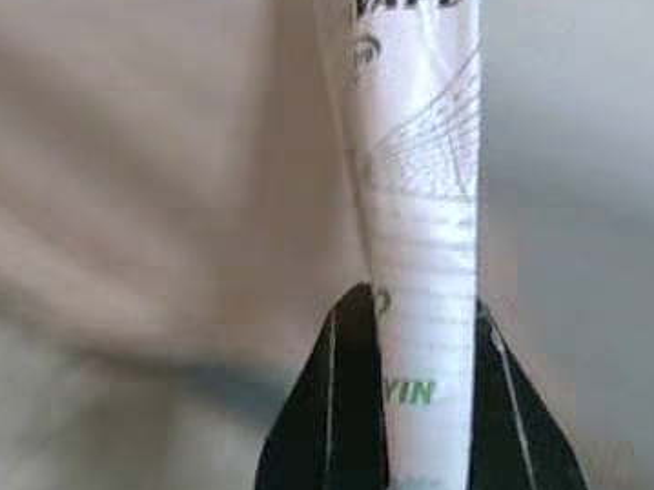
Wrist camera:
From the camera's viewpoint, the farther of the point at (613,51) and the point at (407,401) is the point at (613,51).
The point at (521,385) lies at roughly 7.7 cm from the camera.
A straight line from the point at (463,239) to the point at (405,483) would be 2.3 cm long.
